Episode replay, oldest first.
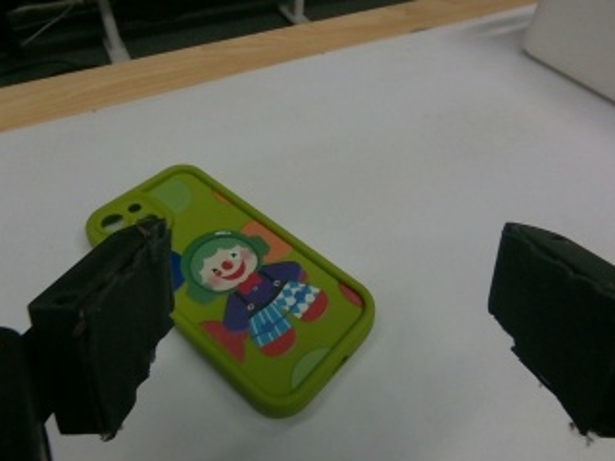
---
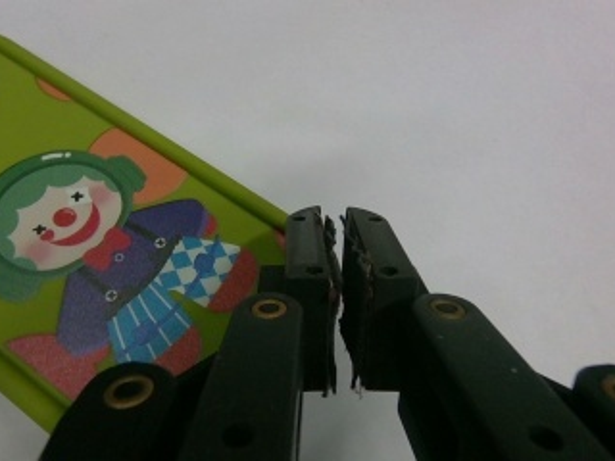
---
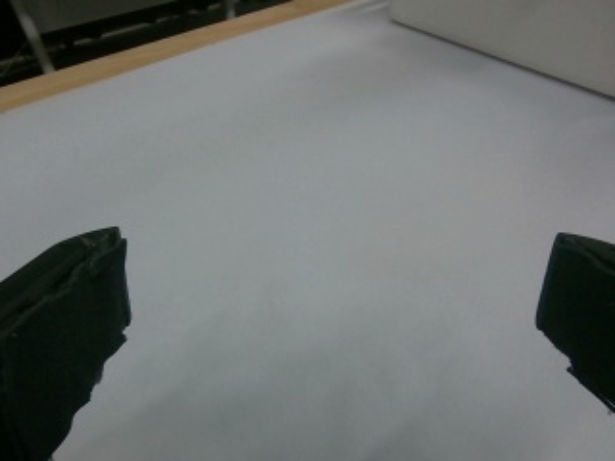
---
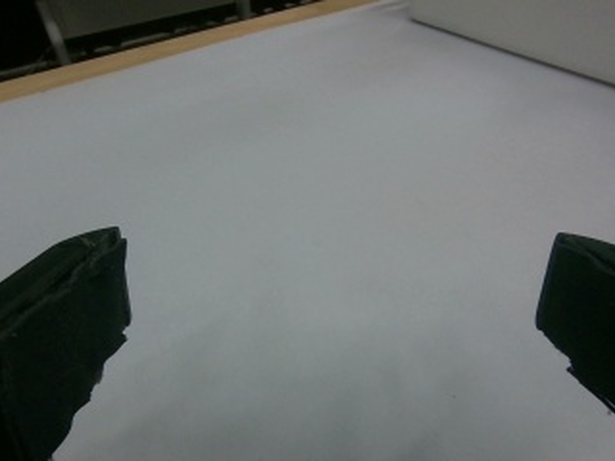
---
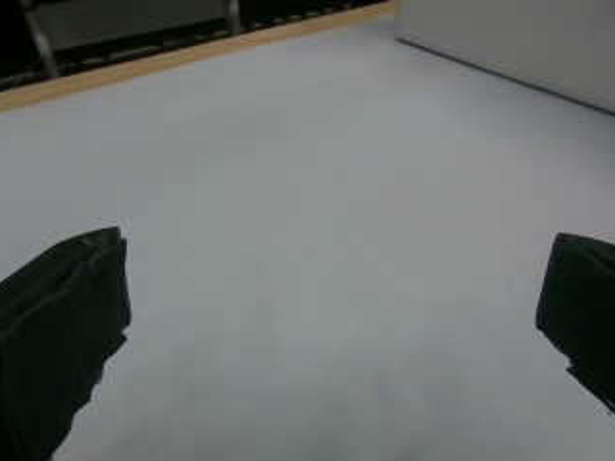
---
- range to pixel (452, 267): 22.8 cm
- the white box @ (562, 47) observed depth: 35.9 cm
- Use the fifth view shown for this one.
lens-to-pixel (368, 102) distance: 36.6 cm
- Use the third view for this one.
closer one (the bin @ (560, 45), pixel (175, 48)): The bin @ (560, 45)
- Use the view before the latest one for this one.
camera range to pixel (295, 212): 24.3 cm
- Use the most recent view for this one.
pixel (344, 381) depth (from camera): 17.8 cm
